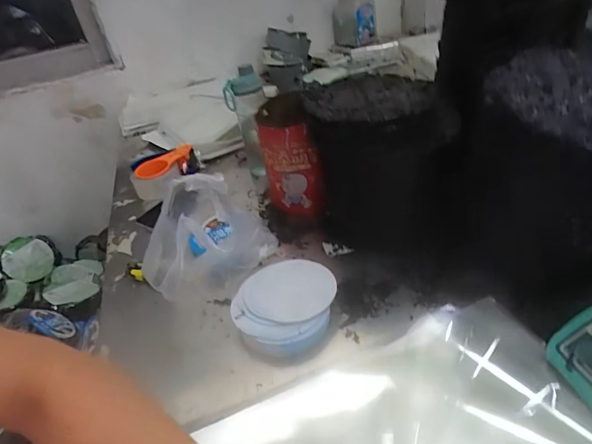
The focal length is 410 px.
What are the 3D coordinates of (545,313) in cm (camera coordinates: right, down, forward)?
(34.9, 12.7, 57.4)

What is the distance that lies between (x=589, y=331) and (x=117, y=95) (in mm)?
1465

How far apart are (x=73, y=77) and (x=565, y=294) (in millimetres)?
1502

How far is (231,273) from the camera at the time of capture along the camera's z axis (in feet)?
2.11

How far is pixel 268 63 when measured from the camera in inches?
55.04

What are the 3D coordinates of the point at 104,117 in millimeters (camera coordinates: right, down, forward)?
(-677, -370, 1457)

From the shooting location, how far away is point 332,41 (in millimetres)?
1626

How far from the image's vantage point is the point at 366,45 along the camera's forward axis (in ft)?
4.87

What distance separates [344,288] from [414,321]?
4.43 inches

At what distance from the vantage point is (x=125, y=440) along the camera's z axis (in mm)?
275

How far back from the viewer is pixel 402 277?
610 mm

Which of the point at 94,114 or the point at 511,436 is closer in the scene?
the point at 511,436

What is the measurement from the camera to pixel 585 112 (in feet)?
1.36

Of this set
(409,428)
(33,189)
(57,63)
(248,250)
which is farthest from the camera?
(33,189)

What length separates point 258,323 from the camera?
1.785 ft

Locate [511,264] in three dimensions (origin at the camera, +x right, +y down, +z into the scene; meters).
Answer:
(0.292, 0.058, 0.559)

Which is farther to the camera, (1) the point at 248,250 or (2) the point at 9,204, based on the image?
(2) the point at 9,204

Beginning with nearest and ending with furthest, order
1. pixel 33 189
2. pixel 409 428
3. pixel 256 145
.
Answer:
pixel 409 428 → pixel 256 145 → pixel 33 189

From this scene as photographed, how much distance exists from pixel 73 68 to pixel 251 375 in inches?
51.53

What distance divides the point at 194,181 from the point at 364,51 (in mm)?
1128

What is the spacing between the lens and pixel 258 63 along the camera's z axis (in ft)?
4.71

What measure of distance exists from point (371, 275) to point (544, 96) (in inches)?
12.65

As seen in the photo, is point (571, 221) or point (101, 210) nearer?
point (571, 221)
